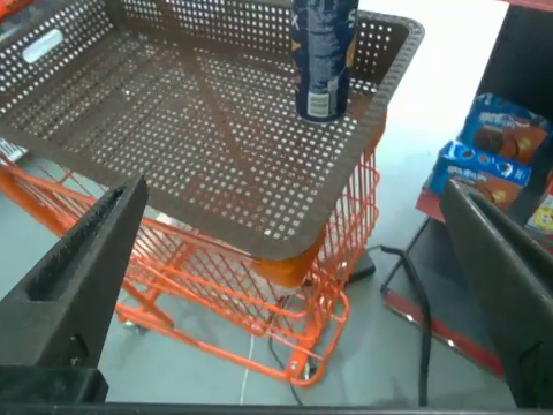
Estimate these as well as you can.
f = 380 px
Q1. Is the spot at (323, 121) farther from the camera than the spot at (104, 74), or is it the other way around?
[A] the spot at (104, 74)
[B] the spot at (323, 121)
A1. A

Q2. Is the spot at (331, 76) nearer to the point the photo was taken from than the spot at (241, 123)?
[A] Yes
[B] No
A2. A

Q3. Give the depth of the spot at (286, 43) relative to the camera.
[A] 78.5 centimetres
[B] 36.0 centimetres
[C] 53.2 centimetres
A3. C

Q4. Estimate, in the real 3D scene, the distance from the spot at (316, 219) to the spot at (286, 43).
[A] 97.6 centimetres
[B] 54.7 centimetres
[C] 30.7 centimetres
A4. C

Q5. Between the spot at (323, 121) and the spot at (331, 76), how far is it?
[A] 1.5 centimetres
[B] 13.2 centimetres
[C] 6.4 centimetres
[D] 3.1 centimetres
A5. C

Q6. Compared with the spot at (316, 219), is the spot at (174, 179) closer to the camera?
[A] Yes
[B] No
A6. B

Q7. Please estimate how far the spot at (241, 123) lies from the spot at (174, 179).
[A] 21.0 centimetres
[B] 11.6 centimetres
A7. B

